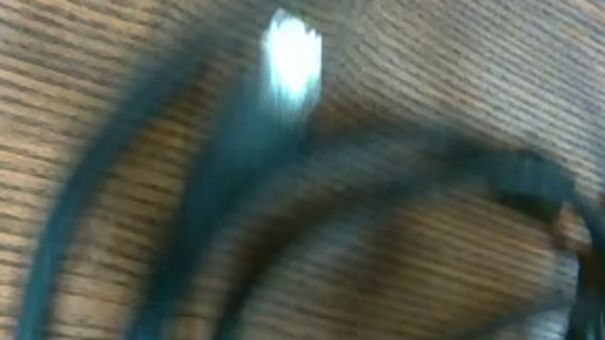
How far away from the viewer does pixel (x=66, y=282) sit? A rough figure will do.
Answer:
roughly 5 inches
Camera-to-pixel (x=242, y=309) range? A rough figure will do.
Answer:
roughly 6 inches
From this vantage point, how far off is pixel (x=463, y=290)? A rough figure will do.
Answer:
roughly 7 inches
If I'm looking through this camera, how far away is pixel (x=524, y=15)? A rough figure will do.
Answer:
roughly 6 inches
